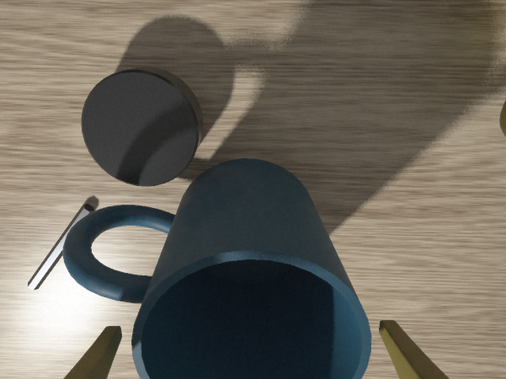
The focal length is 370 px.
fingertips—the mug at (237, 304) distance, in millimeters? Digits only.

63

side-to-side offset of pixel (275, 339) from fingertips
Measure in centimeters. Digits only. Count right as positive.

+1.3

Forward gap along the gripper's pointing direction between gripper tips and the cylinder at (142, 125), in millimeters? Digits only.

51

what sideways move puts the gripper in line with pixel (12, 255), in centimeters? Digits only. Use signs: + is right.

-13.4

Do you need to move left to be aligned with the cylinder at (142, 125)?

yep

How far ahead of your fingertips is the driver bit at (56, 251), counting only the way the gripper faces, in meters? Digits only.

0.072

